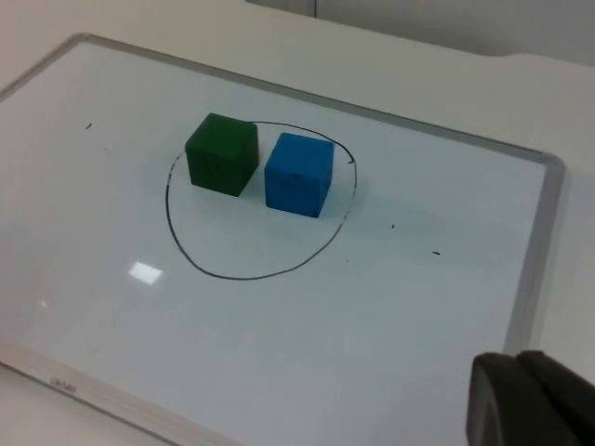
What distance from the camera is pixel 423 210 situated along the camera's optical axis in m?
0.514

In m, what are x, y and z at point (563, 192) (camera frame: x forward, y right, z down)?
(0.538, 0.252, -0.044)

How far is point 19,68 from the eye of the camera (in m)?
0.646

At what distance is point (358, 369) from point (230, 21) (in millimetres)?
513

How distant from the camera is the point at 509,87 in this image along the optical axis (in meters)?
0.653

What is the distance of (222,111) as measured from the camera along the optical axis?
60.4cm

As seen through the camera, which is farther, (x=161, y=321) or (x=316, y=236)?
(x=316, y=236)

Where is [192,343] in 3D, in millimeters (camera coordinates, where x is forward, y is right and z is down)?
(417, -76, 77)

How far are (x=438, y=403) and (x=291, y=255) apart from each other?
0.540ft

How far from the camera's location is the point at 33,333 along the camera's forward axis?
420 mm

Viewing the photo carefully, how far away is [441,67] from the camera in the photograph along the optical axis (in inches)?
26.70

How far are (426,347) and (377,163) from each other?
20.7 cm

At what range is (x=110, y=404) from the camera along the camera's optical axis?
38.5 cm

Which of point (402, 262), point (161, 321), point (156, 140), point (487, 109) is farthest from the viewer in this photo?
point (487, 109)

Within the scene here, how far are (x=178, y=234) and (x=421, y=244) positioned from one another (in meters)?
0.209

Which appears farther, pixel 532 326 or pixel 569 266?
pixel 569 266

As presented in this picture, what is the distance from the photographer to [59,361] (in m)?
0.406

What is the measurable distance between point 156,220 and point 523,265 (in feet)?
1.032

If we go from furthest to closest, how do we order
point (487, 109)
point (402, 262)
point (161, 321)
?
point (487, 109) → point (402, 262) → point (161, 321)

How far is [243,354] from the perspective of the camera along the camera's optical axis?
0.412 m

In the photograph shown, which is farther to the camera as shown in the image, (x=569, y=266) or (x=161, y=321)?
(x=569, y=266)

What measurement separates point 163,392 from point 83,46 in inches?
18.51

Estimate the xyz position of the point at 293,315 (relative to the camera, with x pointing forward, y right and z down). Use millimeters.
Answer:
(435, -2, 59)
